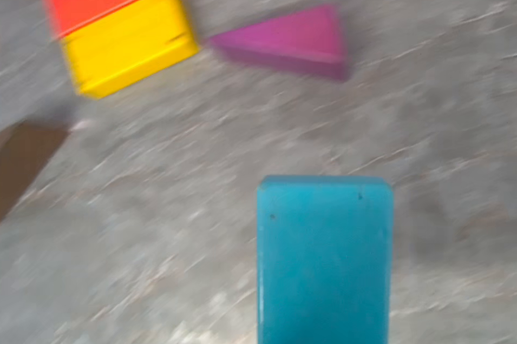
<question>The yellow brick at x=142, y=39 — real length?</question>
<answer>6.3 centimetres</answer>
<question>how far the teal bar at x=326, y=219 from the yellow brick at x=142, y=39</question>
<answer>15.3 centimetres</answer>
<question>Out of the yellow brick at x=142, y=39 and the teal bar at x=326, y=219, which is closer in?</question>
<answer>the teal bar</answer>
